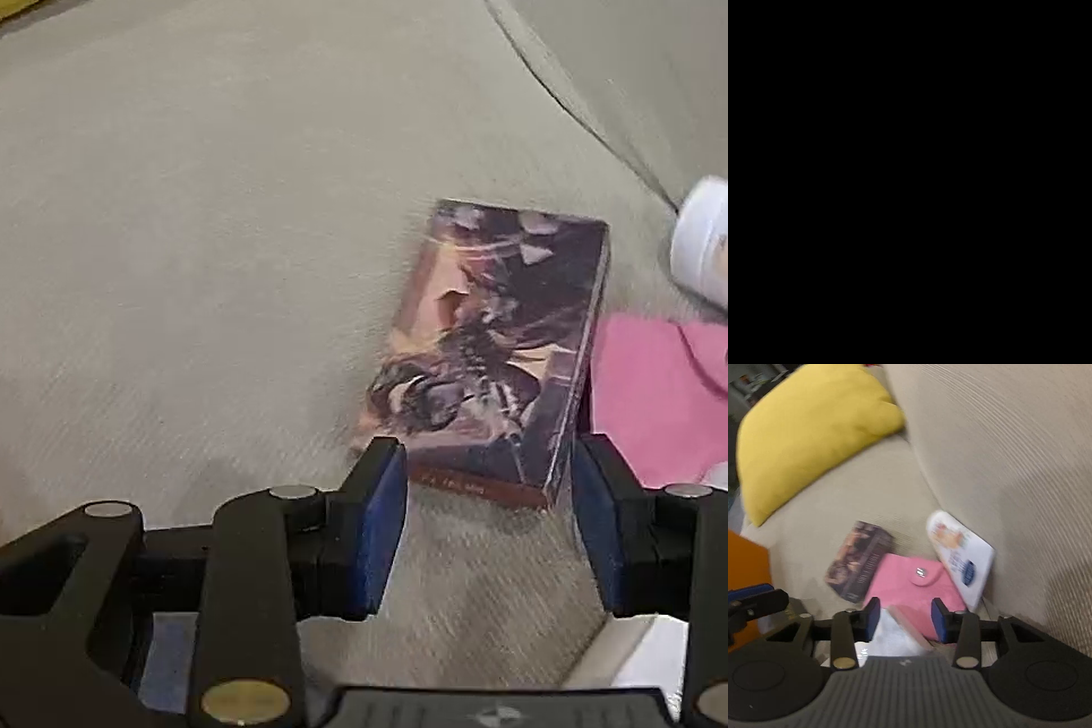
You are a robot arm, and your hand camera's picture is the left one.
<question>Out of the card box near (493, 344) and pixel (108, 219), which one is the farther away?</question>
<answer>Pixel (108, 219) is more distant.</answer>
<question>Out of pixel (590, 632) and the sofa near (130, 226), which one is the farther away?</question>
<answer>The sofa near (130, 226) is more distant.</answer>
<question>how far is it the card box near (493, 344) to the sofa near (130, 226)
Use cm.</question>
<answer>Around 13.5 centimeters, point to point.</answer>
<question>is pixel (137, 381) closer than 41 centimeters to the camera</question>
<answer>yes</answer>
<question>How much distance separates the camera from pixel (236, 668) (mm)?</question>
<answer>Its depth is about 72 millimeters.</answer>
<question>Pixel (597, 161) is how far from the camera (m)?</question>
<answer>Depth: 0.312 meters.</answer>
